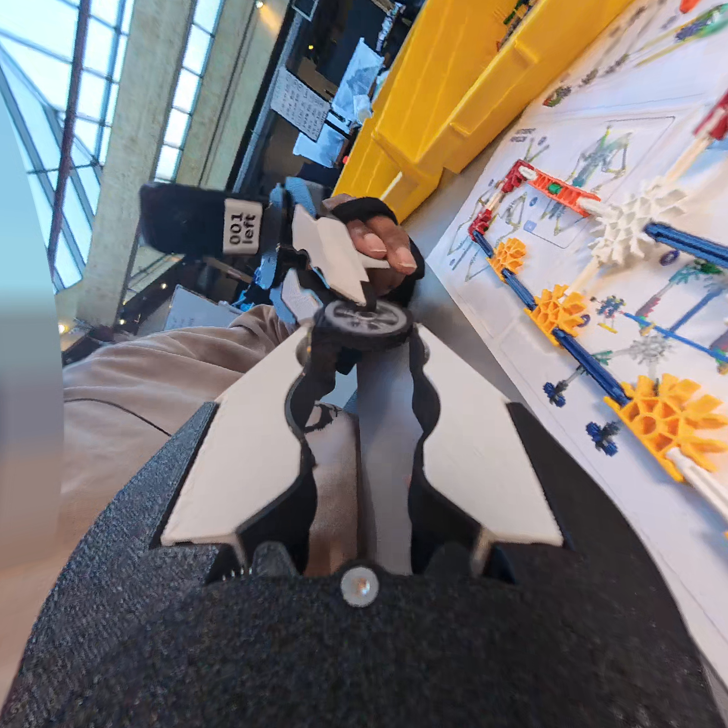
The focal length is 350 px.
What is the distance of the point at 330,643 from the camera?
46 mm

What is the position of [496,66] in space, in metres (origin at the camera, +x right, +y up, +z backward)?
(0.104, 0.235, -0.273)

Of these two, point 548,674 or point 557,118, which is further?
point 557,118

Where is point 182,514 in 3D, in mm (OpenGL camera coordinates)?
(-34, -28, -66)

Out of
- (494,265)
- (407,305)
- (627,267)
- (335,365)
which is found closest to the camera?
(627,267)

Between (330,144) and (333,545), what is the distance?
9.691 feet

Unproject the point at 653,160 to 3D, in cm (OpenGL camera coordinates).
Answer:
(13.8, 9.7, -16.5)

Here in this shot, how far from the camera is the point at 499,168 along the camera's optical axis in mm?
304

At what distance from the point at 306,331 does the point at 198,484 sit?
0.224 ft

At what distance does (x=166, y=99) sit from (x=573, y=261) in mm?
5734

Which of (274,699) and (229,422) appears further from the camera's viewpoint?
(229,422)

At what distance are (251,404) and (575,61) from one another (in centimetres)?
35.1

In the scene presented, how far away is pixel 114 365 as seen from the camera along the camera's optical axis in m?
0.35

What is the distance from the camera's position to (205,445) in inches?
3.13

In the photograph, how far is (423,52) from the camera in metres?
0.41

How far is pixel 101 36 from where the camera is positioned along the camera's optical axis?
4614 millimetres

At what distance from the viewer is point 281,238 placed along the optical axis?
23.6cm

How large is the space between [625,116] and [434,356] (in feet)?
0.66

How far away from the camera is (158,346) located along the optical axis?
39.0cm

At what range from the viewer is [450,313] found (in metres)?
0.28

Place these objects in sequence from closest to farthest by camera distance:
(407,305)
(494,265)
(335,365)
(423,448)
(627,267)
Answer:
(423,448), (627,267), (494,265), (407,305), (335,365)

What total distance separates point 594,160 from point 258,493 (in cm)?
24.9
